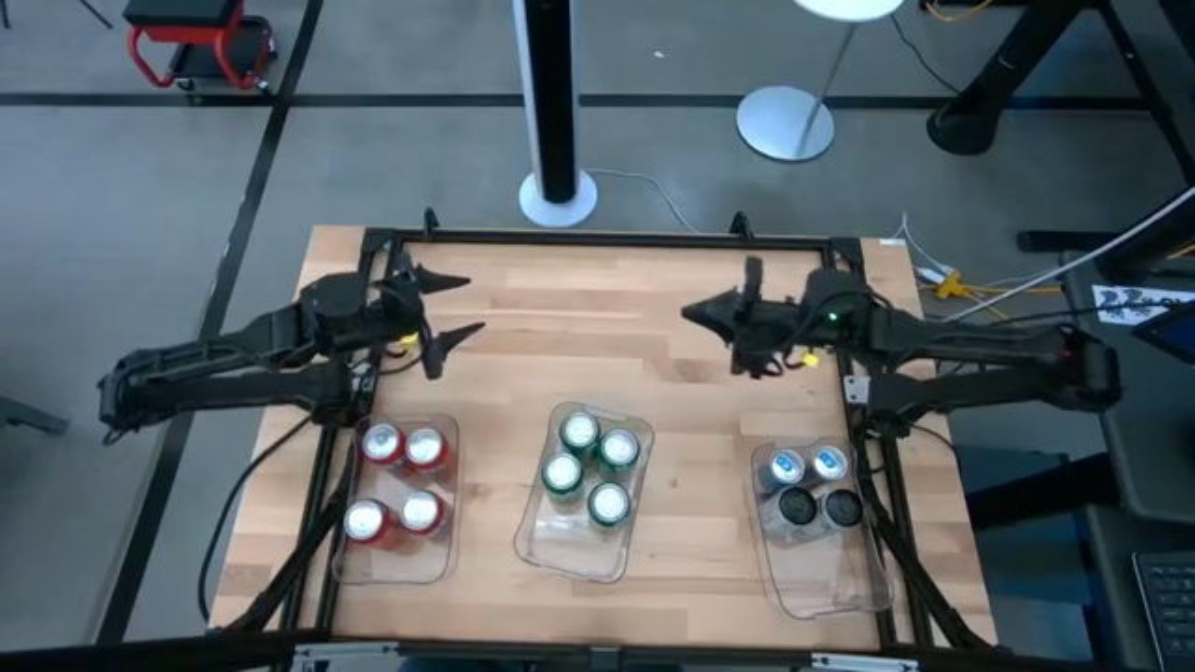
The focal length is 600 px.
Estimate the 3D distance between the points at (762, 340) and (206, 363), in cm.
70.2
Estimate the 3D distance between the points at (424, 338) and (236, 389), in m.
0.296
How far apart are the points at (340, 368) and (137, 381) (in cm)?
26.4
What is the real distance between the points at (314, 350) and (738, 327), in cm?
55.6
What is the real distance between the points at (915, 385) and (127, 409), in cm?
109.2
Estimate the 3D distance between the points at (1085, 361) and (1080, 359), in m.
0.006
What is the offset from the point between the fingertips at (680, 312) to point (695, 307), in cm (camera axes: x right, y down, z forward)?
1.9, -0.7, -1.1
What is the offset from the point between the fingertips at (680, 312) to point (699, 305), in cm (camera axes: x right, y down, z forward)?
2.4, -1.0, -1.1
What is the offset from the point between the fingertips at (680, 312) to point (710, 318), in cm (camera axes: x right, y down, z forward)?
3.8, 0.8, -2.1
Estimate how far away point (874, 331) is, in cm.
75.0
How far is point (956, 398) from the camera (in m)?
0.833
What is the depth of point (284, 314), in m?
0.767
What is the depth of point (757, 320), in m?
0.767
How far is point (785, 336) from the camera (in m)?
0.780
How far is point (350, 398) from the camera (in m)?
0.933
